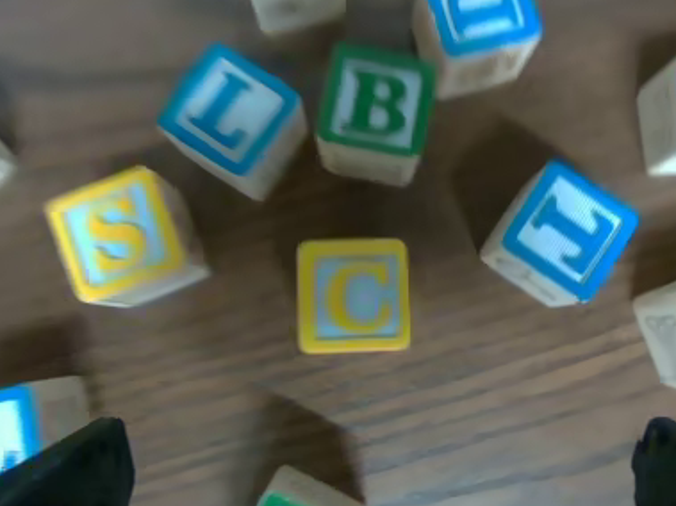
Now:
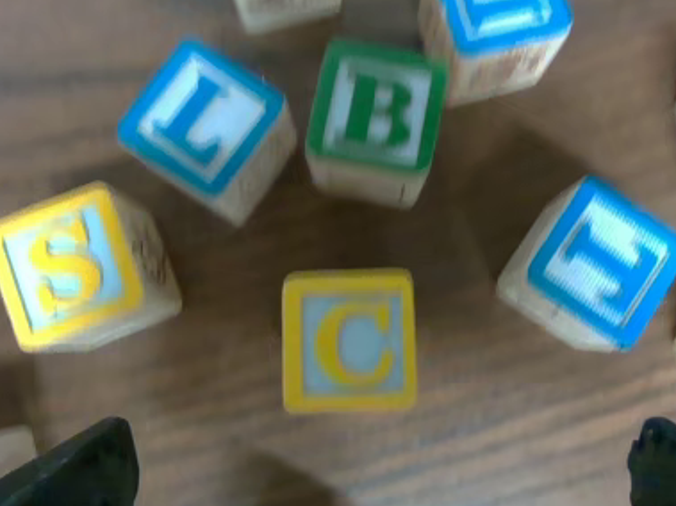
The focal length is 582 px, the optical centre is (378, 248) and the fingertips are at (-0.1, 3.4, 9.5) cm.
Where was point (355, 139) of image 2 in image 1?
[359, 127]
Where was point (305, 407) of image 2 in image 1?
[317, 349]
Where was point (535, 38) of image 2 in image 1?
[512, 42]
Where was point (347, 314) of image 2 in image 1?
[352, 273]
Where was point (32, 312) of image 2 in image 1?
[90, 272]
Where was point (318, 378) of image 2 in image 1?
[328, 325]
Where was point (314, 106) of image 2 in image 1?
[323, 99]
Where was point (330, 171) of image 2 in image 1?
[337, 154]
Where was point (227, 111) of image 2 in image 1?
[250, 104]
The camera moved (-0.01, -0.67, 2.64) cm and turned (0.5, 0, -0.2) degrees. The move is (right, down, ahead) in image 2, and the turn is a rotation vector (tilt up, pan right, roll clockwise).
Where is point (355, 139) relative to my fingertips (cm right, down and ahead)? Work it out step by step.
Same point in image 1: (359, 127)
Lens distortion: small
Corrected for the turn = (359, 127) rotated by (-0.5, 0, 0.2) degrees = (359, 132)
Shift in y = 132 - 139 = -7 px, too small to triangulate
Depth ~ 13.7 cm
Right of the camera = (x - centre x) * depth / focal length = (355 - 378) * 13.7 / 582 = -0.5 cm
Down from the camera = (y - centre y) * depth / focal length = (139 - 248) * 13.7 / 582 = -2.6 cm
Offset = (right, down, depth) - fingertips = (-0.5, -2.6, 13.7) - (-0.1, 3.4, 9.5) = (-0.4, -6.0, 4.2) cm
Between the fingers? no
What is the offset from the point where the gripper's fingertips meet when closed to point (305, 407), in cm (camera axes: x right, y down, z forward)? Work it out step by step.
Same point in image 1: (317, 349)
Lens distortion: small
Corrected for the turn = (317, 349) rotated by (-0.5, 0, 0.2) degrees = (317, 354)
Shift in y = 354 - 407 = -53 px
Pixels from centre = 354 - 248 = 106 px
Depth = (focal length * move down - pixels from centre * move ahead) / shift = (582 * (-0.67) - 106 * 2.64) / (-53) = (-389.94 - 279.84) / (-53) = -669.78 / (-53) = 12.6 cm
Right of the camera = (x - centre x) * depth / focal length = (305 - 378) * 12.6 / 582 = -1.6 cm
Down from the camera = (y - centre y) * depth / focal length = (407 - 248) * 12.6 / 582 = 3.4 cm
Offset = (right, down, depth) - fingertips = (-1.6, 3.4, 12.6) - (-0.1, 3.4, 9.5) = (-1.5, 0.0, 3.1) cm
Between the fingers? no
